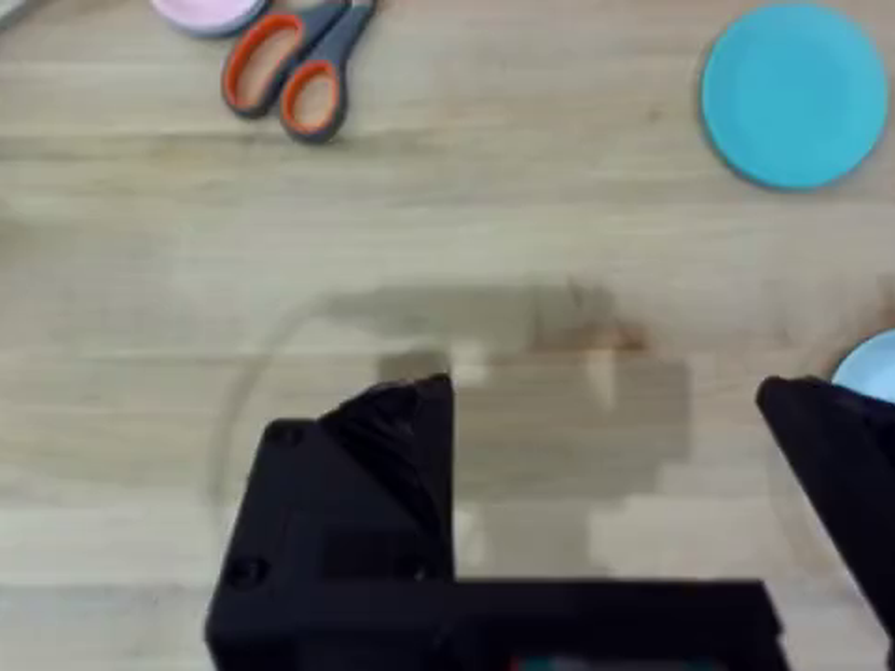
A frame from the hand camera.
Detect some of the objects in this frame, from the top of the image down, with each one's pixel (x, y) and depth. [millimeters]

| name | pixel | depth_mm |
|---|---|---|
| orange and gray scissors | [327, 32] | 419 |
| turquoise round lid | [795, 95] | 423 |

